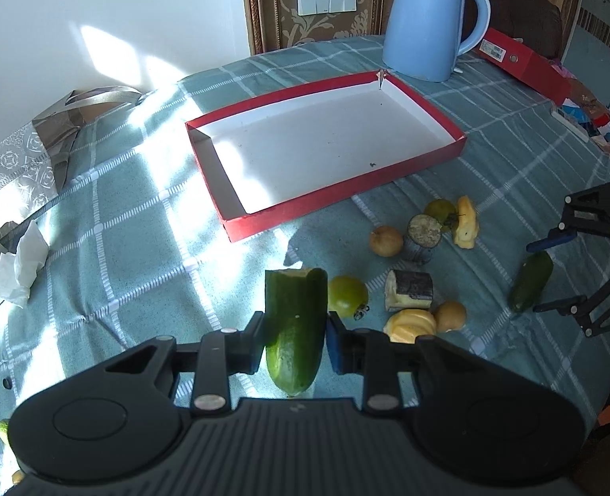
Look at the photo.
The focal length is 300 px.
Operator: Is the blue jug at (430, 33) nearer to the camera than the empty red box at (291, 210), or the other way round?
Robot: The empty red box
Operator: For this image, determine the depth of the point at (190, 6). (Unit: centimetres)
Robot: Around 45.8 cm
Operator: Of the point at (58, 145) and the point at (405, 182), which has the smaller depth?
Robot: The point at (405, 182)
